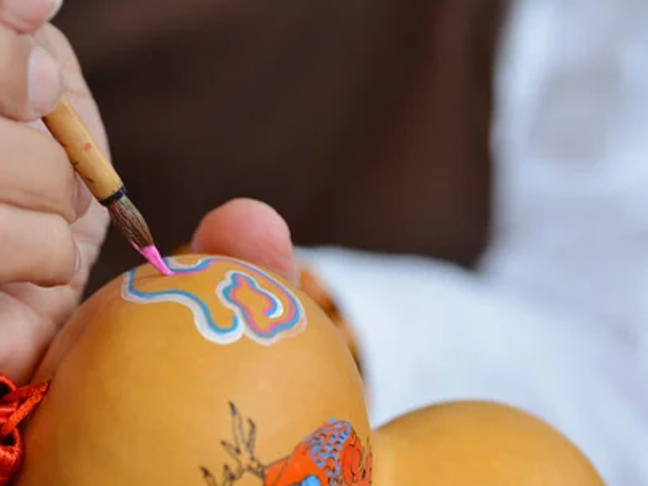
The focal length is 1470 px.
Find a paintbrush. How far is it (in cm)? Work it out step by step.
Position in the image: (103, 181)
Edges: (55, 110), (164, 274)
Span in the image = √((164 - 55)² + (274 - 110)²) = 197 px
True span ≈ 3.9 cm
Depth = focal length × true span / span in the image = 1470 × 3.9 / 197 = 29.1 cm
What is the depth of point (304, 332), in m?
0.295
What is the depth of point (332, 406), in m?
0.291
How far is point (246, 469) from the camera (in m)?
0.278
